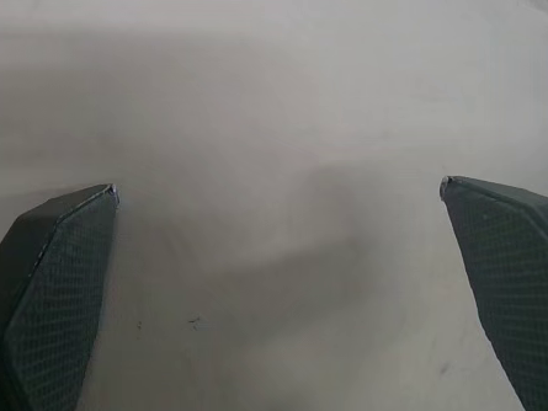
viewer distance to the spot at pixel (88,28) (cm): 13.0
the spot at pixel (306,203) depth estimate (cm): 13.3
point-to-point distance the spot at pixel (122,382)–the spot at pixel (306,203) (cm): 6.6
proximity winner the spot at pixel (419,404) vs the spot at pixel (122,382): spot at pixel (122,382)
distance from the spot at pixel (149,236) to the spot at pixel (519,281) (cm): 7.2
camera range to the spot at pixel (127,111) (cm): 12.1
